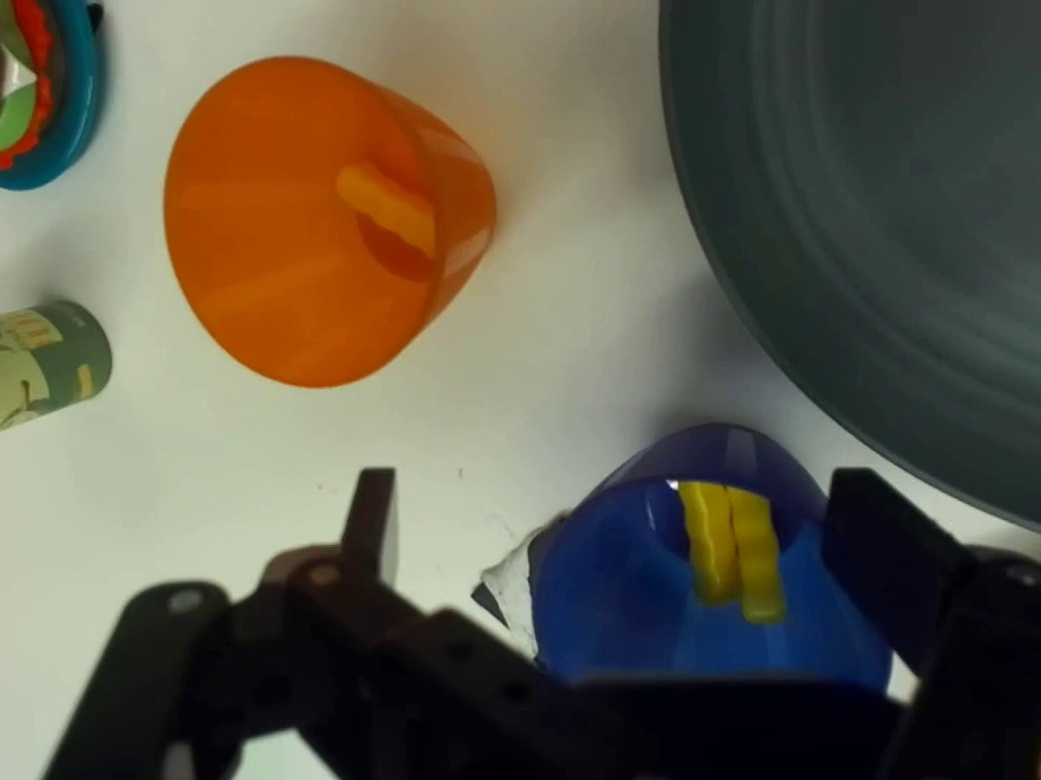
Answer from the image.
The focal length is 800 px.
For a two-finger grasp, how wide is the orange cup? 8.0 cm
